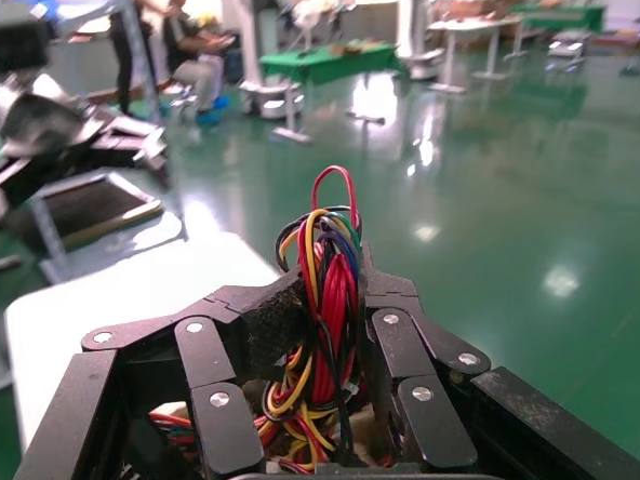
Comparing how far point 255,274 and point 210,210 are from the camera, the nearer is point 255,274.
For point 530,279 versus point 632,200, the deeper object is point 632,200.
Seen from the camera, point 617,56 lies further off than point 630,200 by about 8.6 ft.
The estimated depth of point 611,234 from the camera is 7.5 ft.
